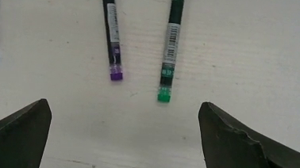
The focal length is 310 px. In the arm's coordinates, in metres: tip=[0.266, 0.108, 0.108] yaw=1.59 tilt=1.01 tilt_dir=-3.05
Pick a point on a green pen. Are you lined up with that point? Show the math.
Green pen: at (175, 16)
Where the gripper would land if lowered straight down: (141, 111)
Gap right in the image ≈ 0.026 m
Gap up in the image ≈ 0.071 m
Image right, in the arm's axes = (cos(yaw), sin(yaw)) = (cos(1.59), sin(1.59)) = (-0.019, 1.000)
Image up, in the arm's axes = (-sin(yaw), cos(yaw)) = (-1.000, -0.019)
Move = gap right × image right + gap up × image up = 0.026 × (-0.019, 1.000) + 0.071 × (-1.000, -0.019) = (-0.071, 0.025) m
Goal = tip + move = (0.266, 0.108) + (-0.071, 0.025) = (0.195, 0.133) m
Distance to move = √((-0.071)² + 0.025²) = 0.075 m
Lined up (within 0.02 m)? 0.075 ≥ 0.02, so no
